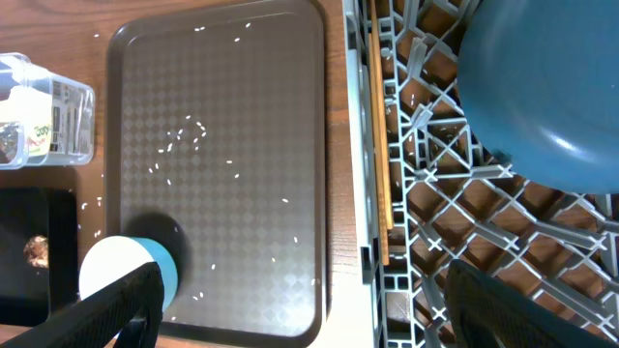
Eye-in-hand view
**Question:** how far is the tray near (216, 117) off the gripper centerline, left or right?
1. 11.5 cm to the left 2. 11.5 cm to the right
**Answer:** 1.

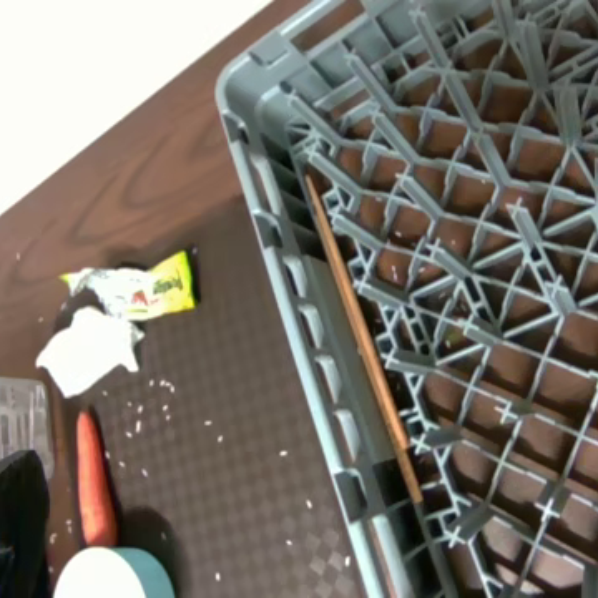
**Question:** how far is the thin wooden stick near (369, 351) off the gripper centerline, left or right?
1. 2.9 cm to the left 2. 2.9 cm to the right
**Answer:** 2.

